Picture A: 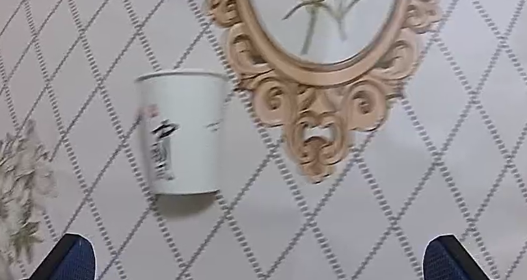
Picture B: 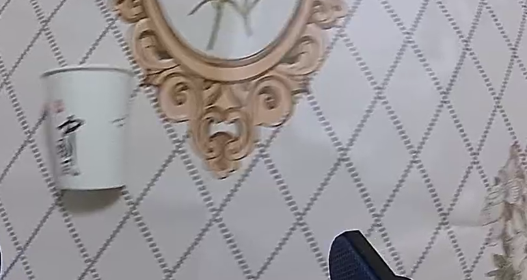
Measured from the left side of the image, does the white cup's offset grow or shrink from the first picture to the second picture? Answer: shrink
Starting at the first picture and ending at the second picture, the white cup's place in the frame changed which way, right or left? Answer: left
